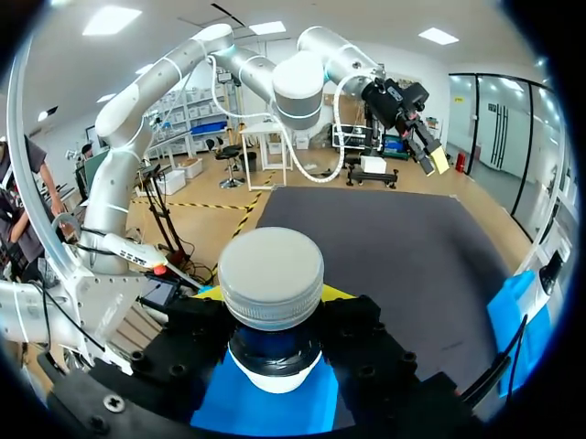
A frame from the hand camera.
depth at the surface at (358, 126) (centimeters):
304
the grey cap located at (270, 273) depth from viewpoint (centimeters):
7
closest between the surface at (237, 190) and the surface at (243, 175):
surface at (237, 190)
depth of the surface at (432, 114) (centimeters):
304
greater camera distance (the surface at (179, 262), the surface at (211, 184)):
surface at (211, 184)
measured depth of the surface at (399, 103) (centimeters):
23
